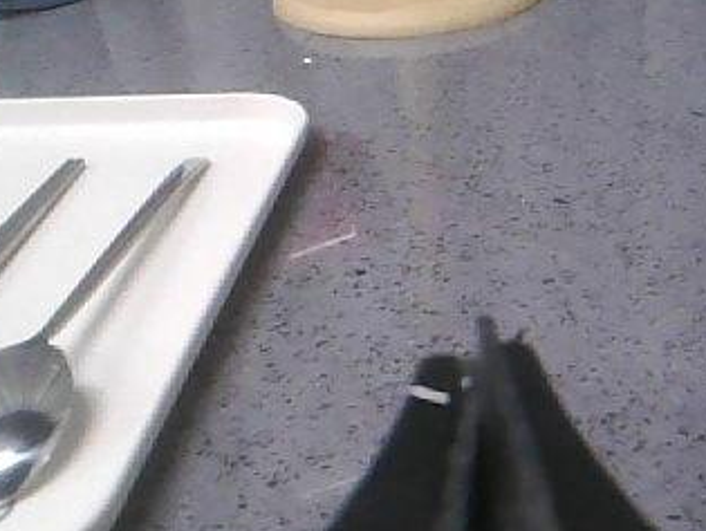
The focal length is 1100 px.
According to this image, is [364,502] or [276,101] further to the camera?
[276,101]

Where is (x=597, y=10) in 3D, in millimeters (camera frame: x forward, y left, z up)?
(553, -126, 131)

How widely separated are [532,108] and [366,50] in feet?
0.388

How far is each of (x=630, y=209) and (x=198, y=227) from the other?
0.144 m

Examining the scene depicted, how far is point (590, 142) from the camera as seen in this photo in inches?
15.97

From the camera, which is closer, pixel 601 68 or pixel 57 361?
pixel 57 361

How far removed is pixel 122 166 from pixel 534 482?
0.359m

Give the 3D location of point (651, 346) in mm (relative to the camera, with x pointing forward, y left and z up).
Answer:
(287, -78, -21)

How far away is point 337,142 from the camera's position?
0.431 m

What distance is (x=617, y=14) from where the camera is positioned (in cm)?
54.2

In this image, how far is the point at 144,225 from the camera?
0.372 meters

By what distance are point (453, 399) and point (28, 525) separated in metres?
0.183

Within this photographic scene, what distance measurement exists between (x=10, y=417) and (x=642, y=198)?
0.203 m

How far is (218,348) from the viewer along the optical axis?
313 millimetres

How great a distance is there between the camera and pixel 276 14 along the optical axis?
0.596 meters

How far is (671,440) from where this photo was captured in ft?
0.838

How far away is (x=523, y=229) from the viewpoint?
0.351 m

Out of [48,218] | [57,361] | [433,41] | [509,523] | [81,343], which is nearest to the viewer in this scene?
[509,523]

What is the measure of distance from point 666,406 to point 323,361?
0.090 meters

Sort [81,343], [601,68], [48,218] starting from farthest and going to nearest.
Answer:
[601,68], [48,218], [81,343]

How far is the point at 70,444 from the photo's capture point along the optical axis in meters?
0.283

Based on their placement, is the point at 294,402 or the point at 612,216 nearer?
the point at 294,402

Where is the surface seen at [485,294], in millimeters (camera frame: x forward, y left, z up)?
(319, -38, -9)
